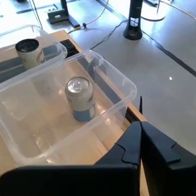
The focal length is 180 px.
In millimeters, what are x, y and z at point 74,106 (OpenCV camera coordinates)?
(-54, 20, 443)

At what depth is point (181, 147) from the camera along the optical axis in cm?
6.7

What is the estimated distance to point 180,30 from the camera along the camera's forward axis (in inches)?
89.92

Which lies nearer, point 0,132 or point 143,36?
point 0,132

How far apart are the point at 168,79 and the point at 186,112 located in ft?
1.37

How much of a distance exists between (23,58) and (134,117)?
321mm

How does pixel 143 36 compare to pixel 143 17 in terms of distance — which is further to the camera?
pixel 143 17

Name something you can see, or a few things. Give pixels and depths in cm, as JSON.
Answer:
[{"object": "silver can", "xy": [80, 98], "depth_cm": 41.7}, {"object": "black can", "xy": [28, 52], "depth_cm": 45.8}]

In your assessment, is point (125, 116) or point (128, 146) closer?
point (128, 146)

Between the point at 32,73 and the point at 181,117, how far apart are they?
1351mm

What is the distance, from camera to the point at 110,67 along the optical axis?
0.42 metres

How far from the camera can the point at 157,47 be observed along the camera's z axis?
206.7 cm

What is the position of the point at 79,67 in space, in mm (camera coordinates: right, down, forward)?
(-46, -80, 472)

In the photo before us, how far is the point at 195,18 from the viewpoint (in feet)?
8.05

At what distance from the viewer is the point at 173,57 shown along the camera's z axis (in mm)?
1932

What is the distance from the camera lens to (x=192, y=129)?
1355 mm

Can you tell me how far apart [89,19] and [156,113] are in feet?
5.62

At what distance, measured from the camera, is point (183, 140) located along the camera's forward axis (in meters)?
1.30
